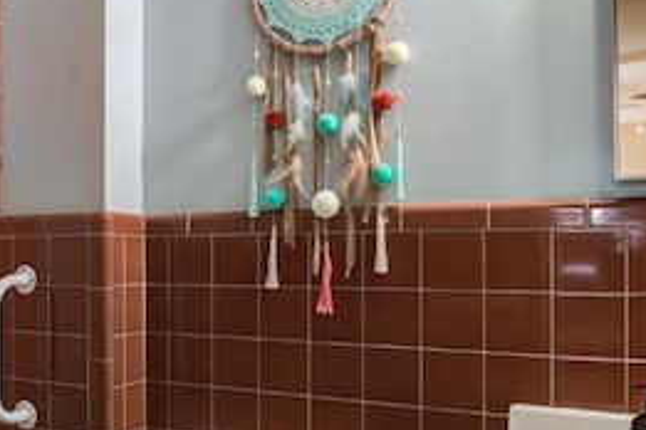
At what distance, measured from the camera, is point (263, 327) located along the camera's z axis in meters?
1.49

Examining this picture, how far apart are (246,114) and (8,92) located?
0.58 metres

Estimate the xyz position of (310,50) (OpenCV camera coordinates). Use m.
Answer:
(-0.04, -0.33, 1.49)

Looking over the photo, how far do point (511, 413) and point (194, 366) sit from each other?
2.10 ft

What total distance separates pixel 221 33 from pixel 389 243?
60 cm

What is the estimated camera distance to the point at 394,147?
144 cm

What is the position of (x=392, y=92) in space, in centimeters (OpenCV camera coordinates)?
(12, -23, 144)

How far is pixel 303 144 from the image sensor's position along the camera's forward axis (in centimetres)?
149

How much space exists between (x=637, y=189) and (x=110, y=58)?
1.03 meters

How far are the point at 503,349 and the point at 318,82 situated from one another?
0.62m

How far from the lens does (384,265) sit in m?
1.41

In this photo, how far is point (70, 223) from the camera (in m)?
1.47

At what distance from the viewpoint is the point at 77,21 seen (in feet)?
4.97

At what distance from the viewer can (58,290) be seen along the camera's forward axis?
148cm

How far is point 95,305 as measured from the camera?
1.44 meters

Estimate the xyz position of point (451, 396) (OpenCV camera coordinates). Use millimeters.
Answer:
(223, 338, 1371)

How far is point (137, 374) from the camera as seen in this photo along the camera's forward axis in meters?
1.54

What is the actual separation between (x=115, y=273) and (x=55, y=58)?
52 cm
